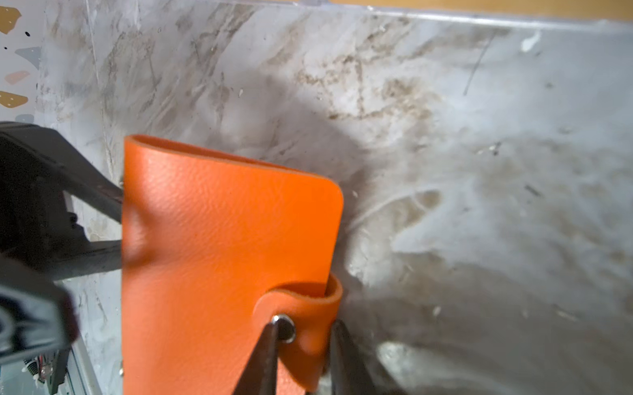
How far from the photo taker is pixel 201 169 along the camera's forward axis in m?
0.080

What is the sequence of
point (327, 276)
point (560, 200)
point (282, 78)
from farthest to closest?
point (282, 78) → point (327, 276) → point (560, 200)

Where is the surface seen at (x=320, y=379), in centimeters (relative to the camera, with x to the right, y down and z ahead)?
(0.1, 6.3, 10.4)

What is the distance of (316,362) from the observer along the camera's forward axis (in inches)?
3.70

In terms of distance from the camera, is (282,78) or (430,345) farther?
(282,78)

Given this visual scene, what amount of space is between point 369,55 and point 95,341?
31.6cm

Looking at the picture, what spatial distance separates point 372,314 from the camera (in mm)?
93

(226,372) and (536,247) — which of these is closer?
(536,247)

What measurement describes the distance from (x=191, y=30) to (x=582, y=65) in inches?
6.91

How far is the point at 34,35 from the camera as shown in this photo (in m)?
0.435

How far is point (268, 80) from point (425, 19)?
66 millimetres

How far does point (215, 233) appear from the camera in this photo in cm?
8.6

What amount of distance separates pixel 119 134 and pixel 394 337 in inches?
9.63

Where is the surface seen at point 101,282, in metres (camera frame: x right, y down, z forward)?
(-0.193, 0.071, 0.240)

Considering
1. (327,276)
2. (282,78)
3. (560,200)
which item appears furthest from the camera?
(282,78)

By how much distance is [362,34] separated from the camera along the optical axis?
9.2 cm

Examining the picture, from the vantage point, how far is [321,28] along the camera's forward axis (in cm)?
10.2

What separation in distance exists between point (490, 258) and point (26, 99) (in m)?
0.711

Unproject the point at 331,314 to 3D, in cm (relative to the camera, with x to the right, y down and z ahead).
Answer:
(0.4, 3.5, 9.1)

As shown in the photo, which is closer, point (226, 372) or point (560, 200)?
point (560, 200)

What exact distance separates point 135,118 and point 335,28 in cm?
17.6

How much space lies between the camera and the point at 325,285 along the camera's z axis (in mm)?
89

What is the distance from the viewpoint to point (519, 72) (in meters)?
0.069
